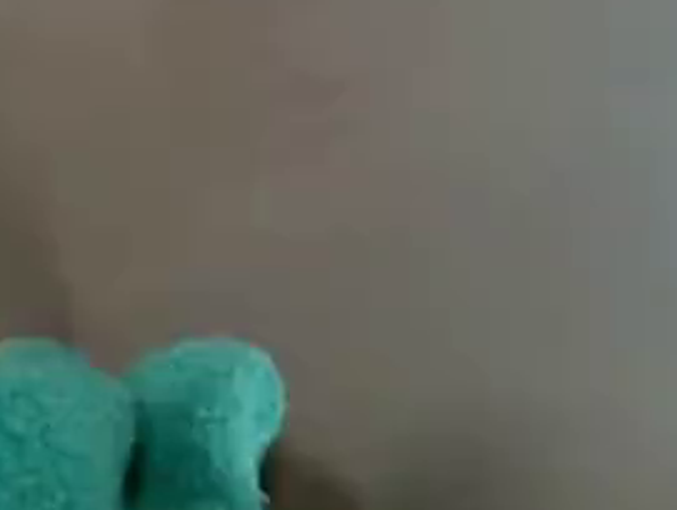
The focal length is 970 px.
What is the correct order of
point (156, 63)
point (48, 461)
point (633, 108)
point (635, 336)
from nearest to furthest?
1. point (48, 461)
2. point (156, 63)
3. point (633, 108)
4. point (635, 336)

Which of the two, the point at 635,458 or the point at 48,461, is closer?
the point at 48,461

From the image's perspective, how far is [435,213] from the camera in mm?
186

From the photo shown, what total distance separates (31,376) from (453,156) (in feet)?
0.327

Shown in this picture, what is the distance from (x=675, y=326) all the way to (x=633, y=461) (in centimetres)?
3.3

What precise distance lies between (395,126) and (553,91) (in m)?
0.029

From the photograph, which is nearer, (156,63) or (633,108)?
(156,63)

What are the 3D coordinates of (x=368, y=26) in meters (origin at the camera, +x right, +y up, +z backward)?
(0.005, 0.039, -0.168)

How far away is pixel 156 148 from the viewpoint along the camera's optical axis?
0.167m

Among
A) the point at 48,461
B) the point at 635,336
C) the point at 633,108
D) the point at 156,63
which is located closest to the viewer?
the point at 48,461

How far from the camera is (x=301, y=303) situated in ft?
0.613

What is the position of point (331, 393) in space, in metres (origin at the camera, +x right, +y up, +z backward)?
(-0.002, -0.027, -0.197)

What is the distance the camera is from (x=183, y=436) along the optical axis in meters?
0.117

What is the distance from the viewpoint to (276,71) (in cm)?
16.7

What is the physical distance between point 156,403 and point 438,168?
82 mm

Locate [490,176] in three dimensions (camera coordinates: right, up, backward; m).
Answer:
(0.027, 0.015, -0.185)

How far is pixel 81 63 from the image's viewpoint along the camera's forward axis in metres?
0.157

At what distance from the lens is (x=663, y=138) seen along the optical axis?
191 millimetres

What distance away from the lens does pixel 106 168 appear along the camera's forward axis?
0.545ft

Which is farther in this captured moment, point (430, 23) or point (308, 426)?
point (308, 426)

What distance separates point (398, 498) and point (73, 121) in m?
0.106

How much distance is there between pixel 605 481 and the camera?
0.223 m
